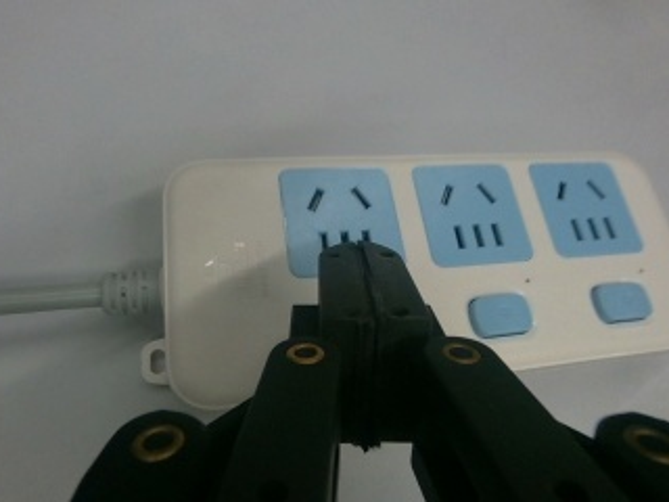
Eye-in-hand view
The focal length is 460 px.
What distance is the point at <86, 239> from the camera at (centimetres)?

The depth is 14.9 centimetres.

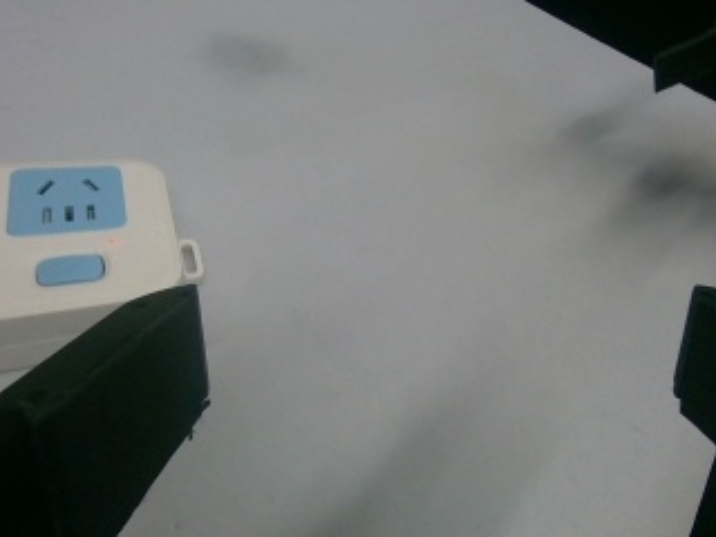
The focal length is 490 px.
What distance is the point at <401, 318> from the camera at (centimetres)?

The depth is 21.4 centimetres.

